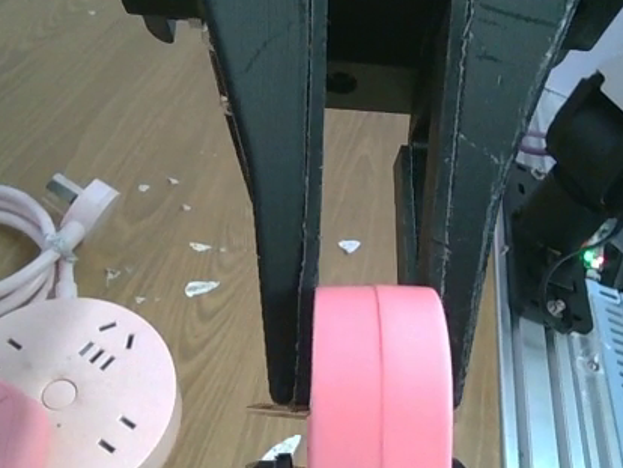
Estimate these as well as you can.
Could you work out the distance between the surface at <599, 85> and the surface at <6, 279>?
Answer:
Around 39.3 cm.
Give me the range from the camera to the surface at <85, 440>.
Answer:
Its depth is about 25.0 cm.
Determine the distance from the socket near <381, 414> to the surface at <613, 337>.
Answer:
It's about 45.6 cm.
